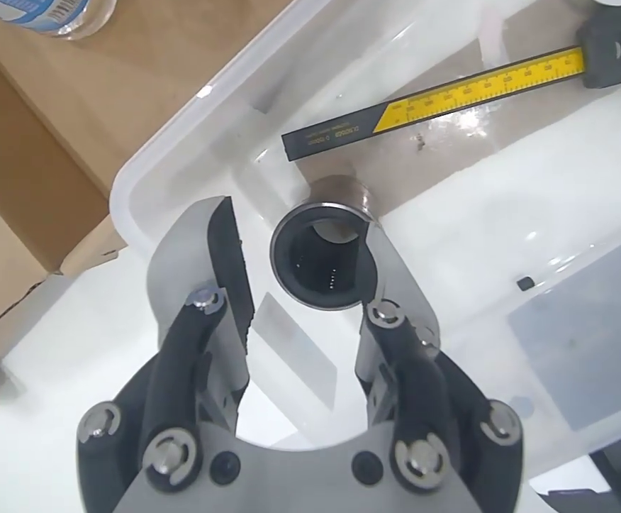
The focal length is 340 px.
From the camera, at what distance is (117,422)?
72mm

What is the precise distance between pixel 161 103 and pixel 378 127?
133mm

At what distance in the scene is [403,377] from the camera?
0.079 m

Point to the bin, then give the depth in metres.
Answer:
(217, 83), 0.102 metres

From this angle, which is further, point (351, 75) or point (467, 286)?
point (467, 286)

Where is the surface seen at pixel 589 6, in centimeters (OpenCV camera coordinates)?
(14.3, -12.7, 15.7)

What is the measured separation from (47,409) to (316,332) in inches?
10.87

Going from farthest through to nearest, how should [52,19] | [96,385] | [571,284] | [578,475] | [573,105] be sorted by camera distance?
[578,475]
[96,385]
[571,284]
[573,105]
[52,19]

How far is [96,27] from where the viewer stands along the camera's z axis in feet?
0.579

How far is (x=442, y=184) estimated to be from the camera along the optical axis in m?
0.198

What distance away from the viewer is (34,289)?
173mm

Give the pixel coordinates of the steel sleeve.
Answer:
[315, 263]

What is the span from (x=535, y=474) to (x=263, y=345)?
124mm

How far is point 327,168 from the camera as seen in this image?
0.202 m

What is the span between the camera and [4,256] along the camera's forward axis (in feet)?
0.594

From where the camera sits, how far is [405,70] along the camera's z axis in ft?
0.585

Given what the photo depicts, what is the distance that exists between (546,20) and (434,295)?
0.164m

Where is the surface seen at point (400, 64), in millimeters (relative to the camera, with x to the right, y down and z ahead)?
(50, -105, 178)

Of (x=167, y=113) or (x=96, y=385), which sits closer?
(x=167, y=113)
